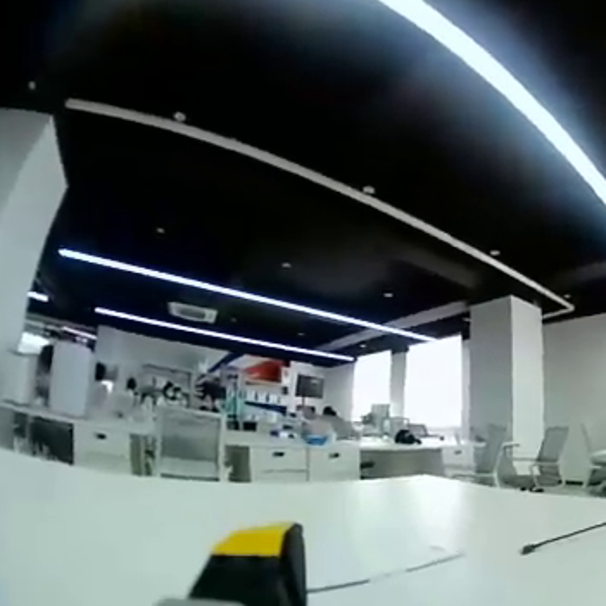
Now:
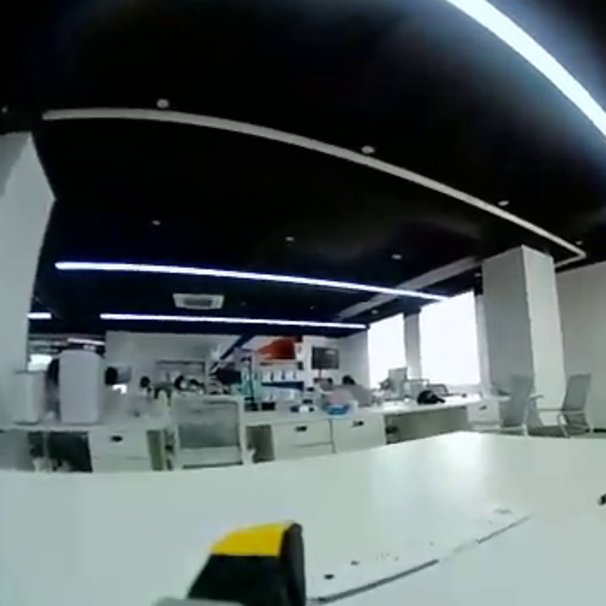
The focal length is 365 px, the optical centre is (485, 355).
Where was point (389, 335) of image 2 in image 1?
[375, 370]
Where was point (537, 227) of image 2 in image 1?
[527, 278]
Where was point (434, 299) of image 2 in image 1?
[422, 339]
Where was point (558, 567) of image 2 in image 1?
[463, 597]
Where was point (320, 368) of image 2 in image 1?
[304, 396]
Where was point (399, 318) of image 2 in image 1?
[387, 354]
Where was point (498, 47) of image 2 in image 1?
[502, 100]
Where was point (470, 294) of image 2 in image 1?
[457, 338]
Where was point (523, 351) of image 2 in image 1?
[504, 399]
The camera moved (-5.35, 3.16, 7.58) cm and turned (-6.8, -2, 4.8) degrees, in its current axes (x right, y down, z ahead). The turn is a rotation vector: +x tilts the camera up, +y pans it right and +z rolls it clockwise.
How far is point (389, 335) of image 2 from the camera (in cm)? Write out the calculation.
Same point in image 1: (375, 370)
Lens distortion: small
Without the rotation = (375, 370) rotated by (6.8, 2, -4.8) degrees = (388, 335)
Shift in x = 388 - 389 = -1 px, too small to triangulate
Depth ≈ 628.3 cm
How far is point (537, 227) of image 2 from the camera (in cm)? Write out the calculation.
Same point in image 1: (527, 278)
Lens distortion: too large to triangulate
Depth ≈ 407.0 cm
